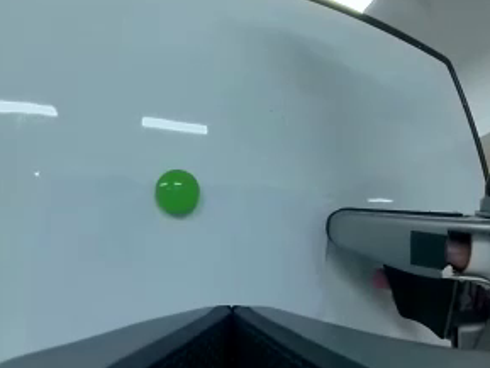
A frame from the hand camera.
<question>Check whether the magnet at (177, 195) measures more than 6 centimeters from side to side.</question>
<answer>no</answer>
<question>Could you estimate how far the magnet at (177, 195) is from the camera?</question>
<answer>167 millimeters</answer>
